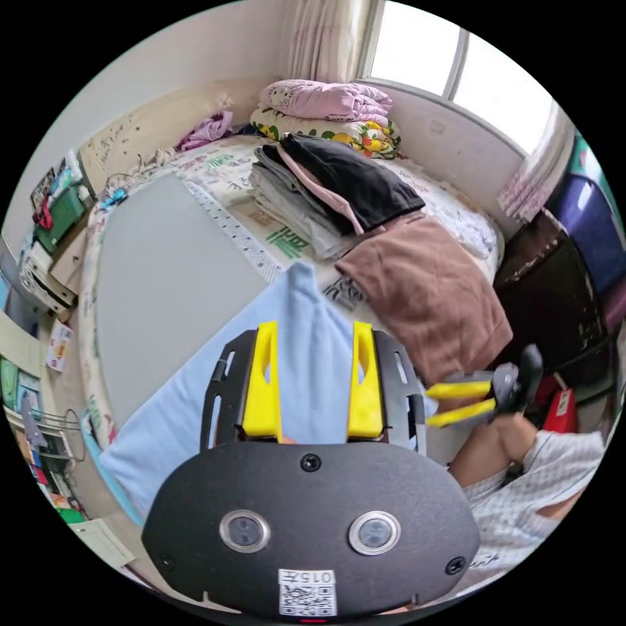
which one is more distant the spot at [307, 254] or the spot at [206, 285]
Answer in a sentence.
That's the spot at [307, 254].

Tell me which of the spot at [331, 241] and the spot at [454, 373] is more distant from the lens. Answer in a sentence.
The spot at [331, 241] is further.

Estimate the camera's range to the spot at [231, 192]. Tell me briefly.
Roughly 54.8cm from the viewpoint.

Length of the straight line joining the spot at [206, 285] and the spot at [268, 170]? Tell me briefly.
Estimated: 40.3cm.

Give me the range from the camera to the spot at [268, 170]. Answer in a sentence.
The camera is 44.2cm from the spot at [268, 170].

